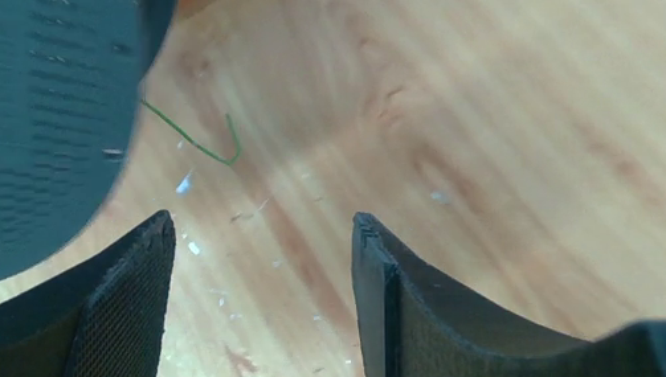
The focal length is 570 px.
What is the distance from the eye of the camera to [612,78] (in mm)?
334

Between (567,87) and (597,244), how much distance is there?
0.09 metres

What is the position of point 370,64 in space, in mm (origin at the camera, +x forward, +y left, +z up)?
(362, -23, 80)

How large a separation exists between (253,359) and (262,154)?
0.406 ft

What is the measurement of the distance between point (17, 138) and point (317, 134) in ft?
0.80

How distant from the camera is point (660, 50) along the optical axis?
13.11 inches

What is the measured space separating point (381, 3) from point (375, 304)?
0.30m

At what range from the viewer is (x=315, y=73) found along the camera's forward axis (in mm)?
368

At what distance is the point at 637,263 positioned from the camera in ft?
1.02

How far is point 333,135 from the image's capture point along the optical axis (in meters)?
0.36

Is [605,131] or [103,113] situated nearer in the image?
[103,113]

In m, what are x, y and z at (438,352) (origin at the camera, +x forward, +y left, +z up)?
(0.071, -0.013, -0.020)

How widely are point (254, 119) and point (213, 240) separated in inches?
3.22

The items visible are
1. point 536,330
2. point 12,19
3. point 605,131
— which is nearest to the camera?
point 536,330

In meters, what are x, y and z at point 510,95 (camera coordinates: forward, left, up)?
(0.342, -0.104, 0.055)

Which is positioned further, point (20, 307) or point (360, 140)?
point (360, 140)

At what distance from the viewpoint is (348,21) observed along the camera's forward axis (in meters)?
0.37

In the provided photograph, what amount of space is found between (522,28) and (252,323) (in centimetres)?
24.1

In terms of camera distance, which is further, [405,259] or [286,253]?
[286,253]

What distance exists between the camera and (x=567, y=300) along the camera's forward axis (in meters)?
0.31

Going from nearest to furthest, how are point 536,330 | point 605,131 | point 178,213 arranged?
point 536,330
point 605,131
point 178,213

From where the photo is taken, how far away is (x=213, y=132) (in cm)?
37.1

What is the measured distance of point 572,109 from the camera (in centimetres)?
33.4
